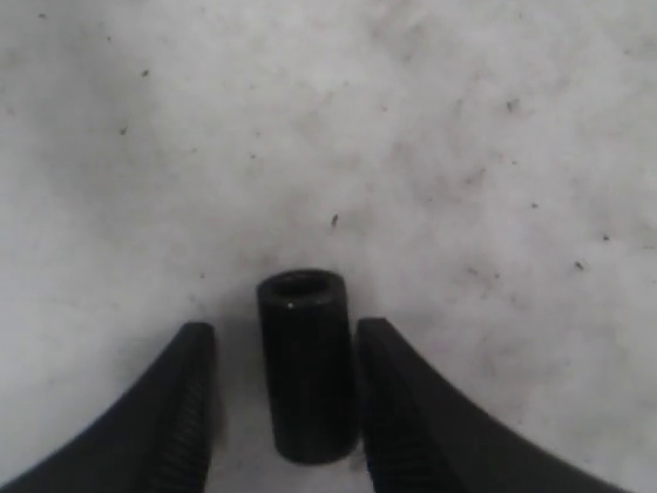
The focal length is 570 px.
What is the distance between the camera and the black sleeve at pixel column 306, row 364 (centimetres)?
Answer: 10.9
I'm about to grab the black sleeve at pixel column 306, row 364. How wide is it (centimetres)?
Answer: 1.7
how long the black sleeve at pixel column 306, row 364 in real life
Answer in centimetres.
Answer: 3.7
